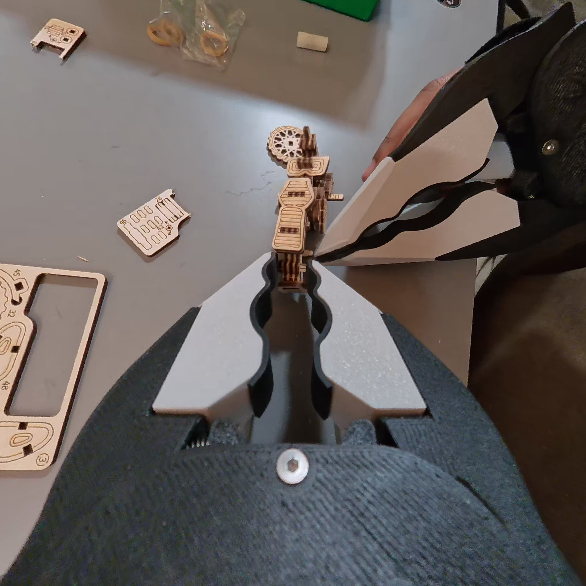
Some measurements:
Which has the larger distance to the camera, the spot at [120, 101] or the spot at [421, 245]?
The spot at [120, 101].
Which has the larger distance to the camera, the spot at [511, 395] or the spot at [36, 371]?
The spot at [511, 395].
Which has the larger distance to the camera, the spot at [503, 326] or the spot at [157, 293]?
The spot at [503, 326].
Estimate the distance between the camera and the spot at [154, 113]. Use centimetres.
17.9 cm.
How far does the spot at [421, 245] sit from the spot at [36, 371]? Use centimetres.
20.0 cm.
